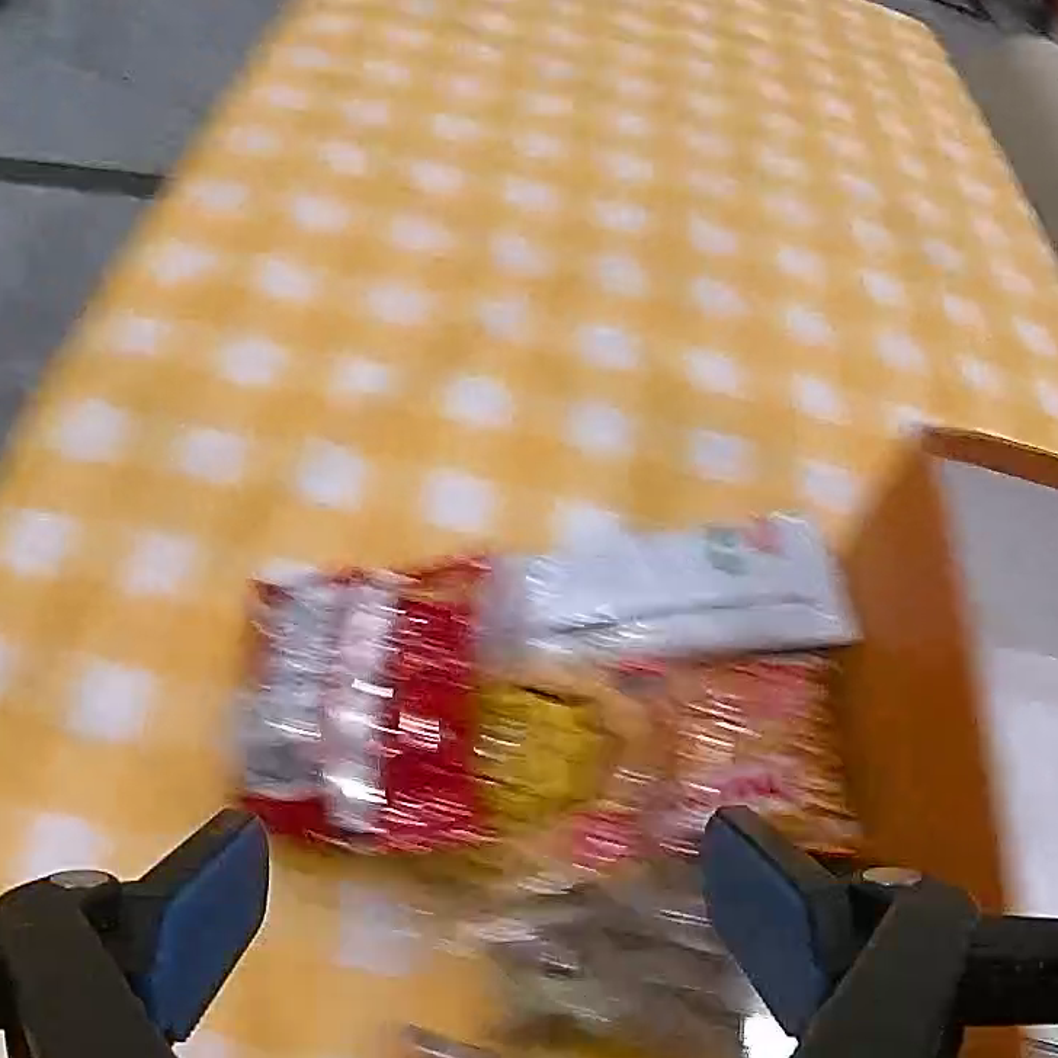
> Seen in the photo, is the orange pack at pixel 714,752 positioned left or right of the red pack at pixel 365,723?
right
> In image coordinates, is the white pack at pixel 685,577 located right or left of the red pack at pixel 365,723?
right
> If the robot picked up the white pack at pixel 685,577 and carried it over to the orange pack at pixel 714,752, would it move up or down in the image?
down
